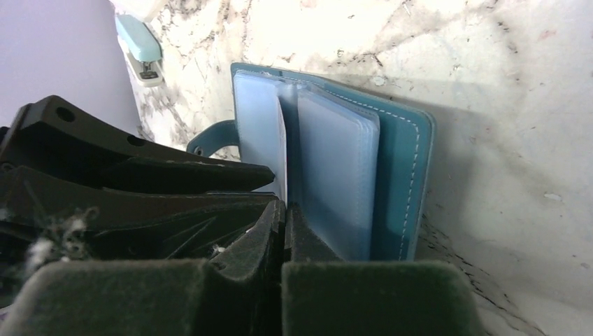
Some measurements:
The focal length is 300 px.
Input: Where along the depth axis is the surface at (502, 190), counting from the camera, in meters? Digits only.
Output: 0.090
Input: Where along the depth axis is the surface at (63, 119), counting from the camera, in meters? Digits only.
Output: 0.146
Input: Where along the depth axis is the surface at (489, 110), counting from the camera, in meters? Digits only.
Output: 0.087
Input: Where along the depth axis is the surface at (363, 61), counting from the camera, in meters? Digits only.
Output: 0.119
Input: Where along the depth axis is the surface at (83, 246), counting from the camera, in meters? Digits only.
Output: 0.126
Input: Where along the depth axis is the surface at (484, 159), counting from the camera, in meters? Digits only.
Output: 0.092
